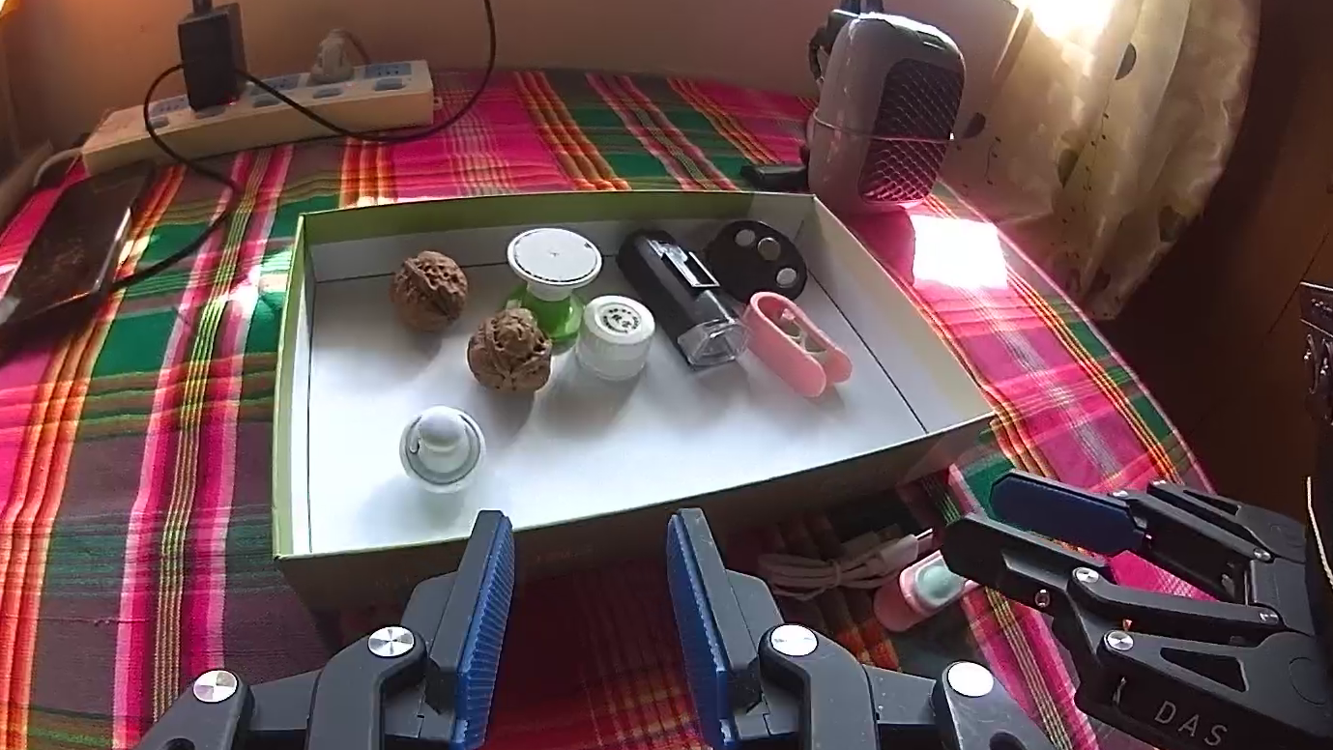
**If the black disc had been mistakenly moved to exactly where the white knob is, which way would it need to go back in the image, left or right?**
Right

**Spin the picture a full turn in its own plane. Which side of the black disc is the black charger on then, right or left?**
Left

**To stop the green-and-white spool from being pushed sideways into the black charger, which side of the green-and-white spool should a stopper go on, left or right, as the camera sees it?**
Left

**Asked which side of the pink clip the green-and-white spool is on, which answer would be the truth, left or right?**
Left

**If the robot grabbed the pink clip when it meant to grab the white knob, did it err to the left or right?**
Right

